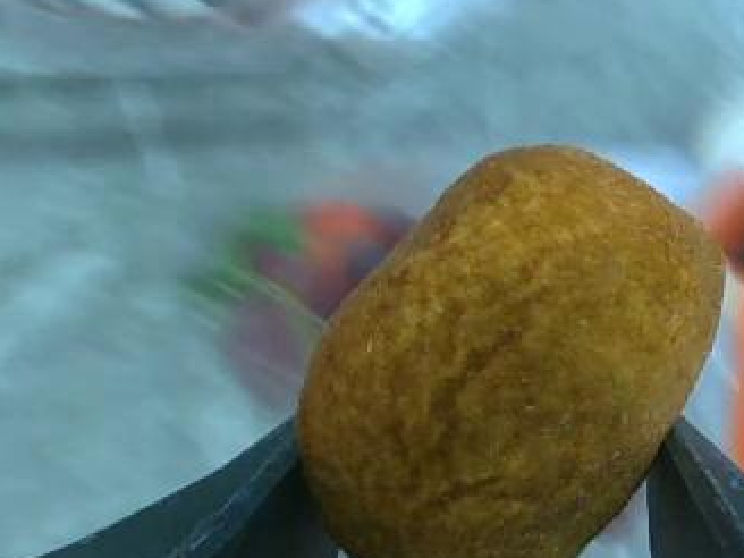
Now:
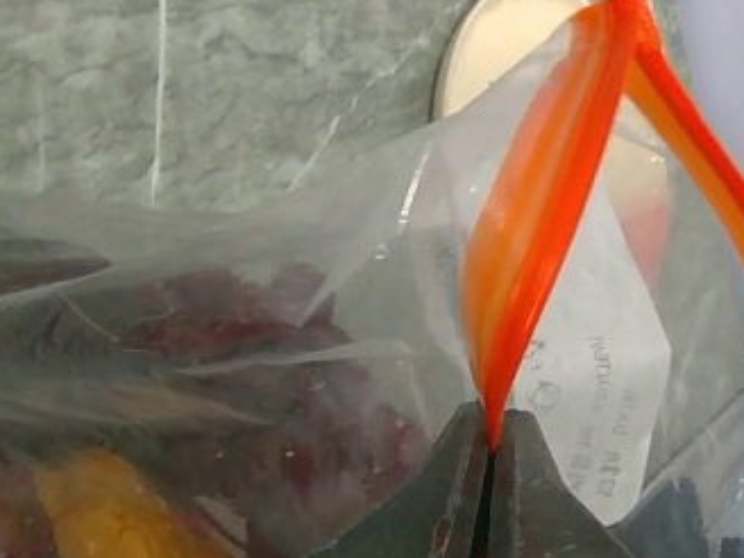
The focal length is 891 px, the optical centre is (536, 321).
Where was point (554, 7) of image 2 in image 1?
out of view
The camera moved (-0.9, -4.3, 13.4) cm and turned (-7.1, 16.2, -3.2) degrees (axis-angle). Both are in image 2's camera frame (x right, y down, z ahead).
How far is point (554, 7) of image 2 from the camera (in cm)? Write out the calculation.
Same point in image 1: out of view, so can't triangulate
Depth by eye ≈ 50.9 cm
